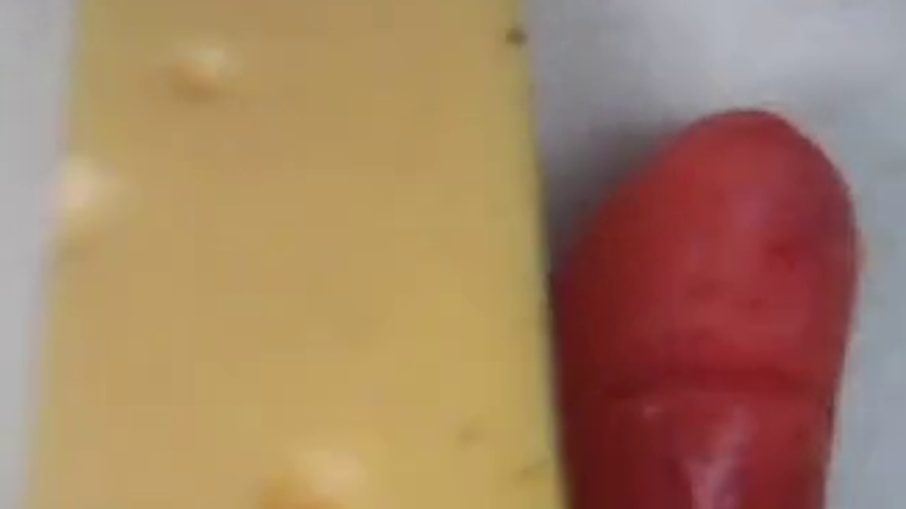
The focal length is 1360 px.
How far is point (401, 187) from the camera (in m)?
0.093
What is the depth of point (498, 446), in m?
0.087
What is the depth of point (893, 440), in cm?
14.3
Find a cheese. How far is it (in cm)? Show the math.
Position in the image: (293, 446)
Endpoints: (56, 247), (540, 247)
Apparent size = 540 − 56 = 484 px
True size ≈ 3.1 cm
Depth = focal length × true size ÷ apparent size = 1360 × 3.1 ÷ 484 = 8.7 cm
